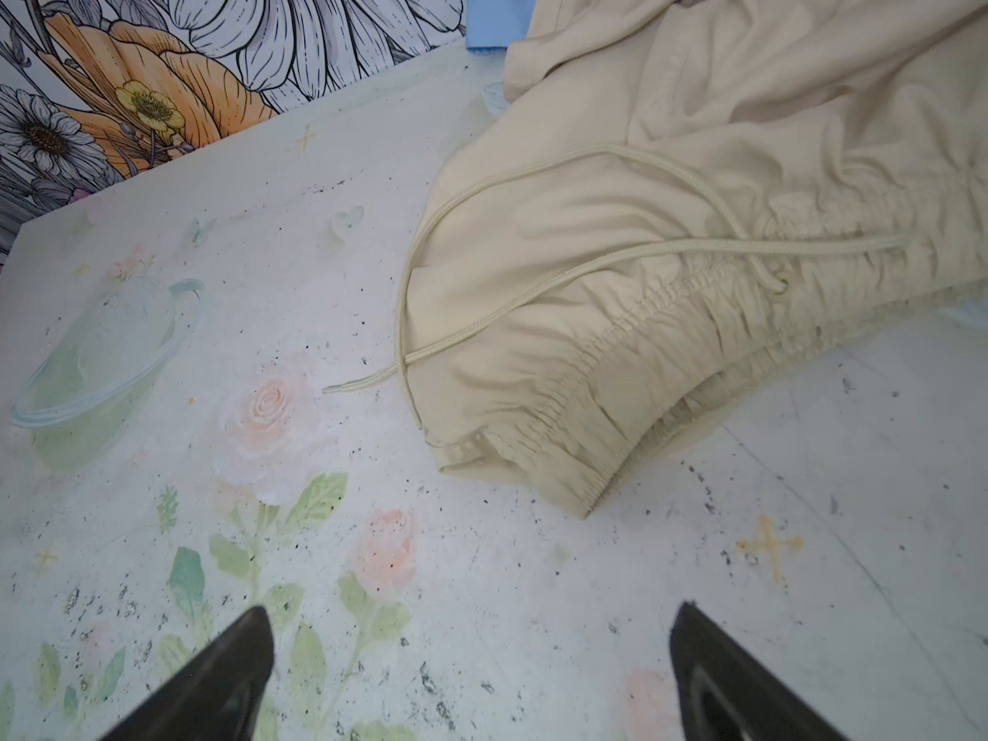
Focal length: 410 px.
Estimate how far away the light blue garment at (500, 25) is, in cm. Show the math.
Actual size ≈ 5.2 cm
Edge pixels: (466, 25), (529, 25)
Size in the image = 529 − 466 = 63 px
Depth = focal length × actual size ÷ size in the image = 410 × 5.2 ÷ 63 = 33.8 cm
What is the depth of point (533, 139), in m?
0.248
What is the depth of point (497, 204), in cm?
26.0
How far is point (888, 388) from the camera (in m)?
0.191
